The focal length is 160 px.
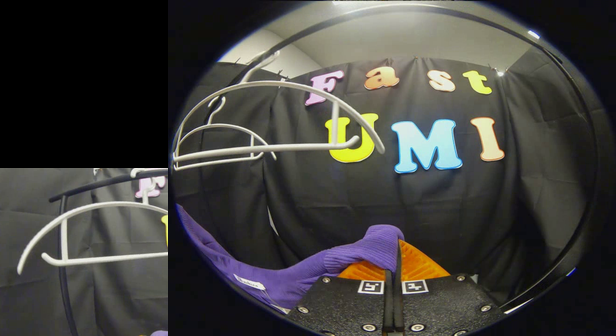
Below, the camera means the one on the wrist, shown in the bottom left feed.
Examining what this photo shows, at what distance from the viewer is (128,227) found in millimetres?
982

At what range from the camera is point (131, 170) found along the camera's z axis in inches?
43.88

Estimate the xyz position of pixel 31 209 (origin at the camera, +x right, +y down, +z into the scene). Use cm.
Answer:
(-34.1, -28.1, 87.0)

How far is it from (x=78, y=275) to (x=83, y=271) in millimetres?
49

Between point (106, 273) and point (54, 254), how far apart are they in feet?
1.210

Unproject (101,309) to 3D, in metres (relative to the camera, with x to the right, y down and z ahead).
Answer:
(0.094, 0.450, 0.987)

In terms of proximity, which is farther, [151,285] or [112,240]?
[112,240]

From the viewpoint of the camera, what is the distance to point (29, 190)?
858mm

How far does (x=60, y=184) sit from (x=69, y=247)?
0.534 meters

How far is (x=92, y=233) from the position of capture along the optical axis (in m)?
1.145

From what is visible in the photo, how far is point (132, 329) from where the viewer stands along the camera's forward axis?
2.723ft

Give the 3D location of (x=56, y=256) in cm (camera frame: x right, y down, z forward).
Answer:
(-18.1, 2.7, 96.6)

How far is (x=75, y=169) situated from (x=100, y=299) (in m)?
1.190

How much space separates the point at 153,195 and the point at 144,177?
33.14 inches

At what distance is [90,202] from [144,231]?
564 millimetres

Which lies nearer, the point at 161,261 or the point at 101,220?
the point at 161,261

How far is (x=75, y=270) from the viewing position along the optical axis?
1.018 m

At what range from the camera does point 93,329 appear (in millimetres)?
966

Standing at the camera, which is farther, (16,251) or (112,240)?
(112,240)

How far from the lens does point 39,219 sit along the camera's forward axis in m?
0.909

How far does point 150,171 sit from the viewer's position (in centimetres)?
24.2
